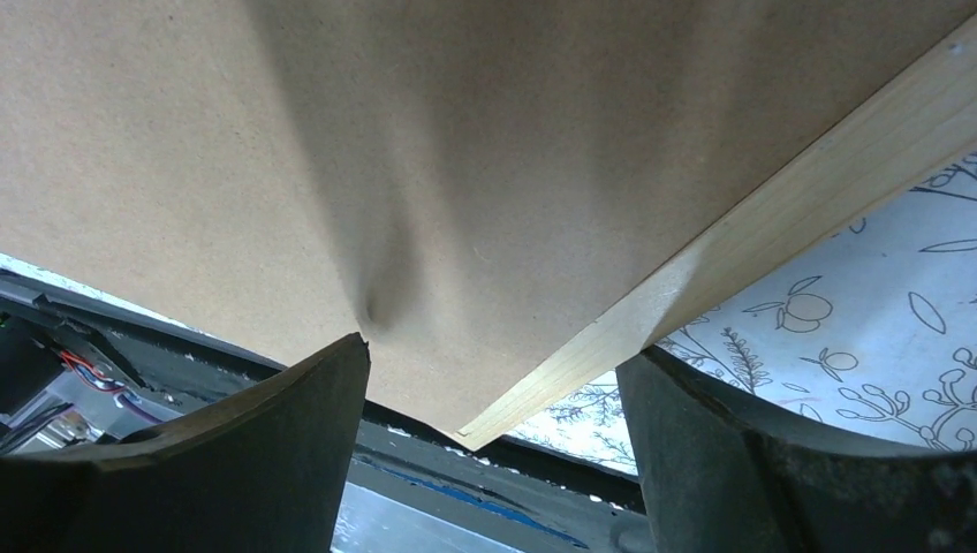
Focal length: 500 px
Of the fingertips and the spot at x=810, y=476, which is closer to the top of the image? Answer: the fingertips
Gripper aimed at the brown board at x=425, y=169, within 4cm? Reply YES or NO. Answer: NO
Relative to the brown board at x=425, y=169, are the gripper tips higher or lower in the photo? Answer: lower
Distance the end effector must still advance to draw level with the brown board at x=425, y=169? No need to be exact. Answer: about 0.01m
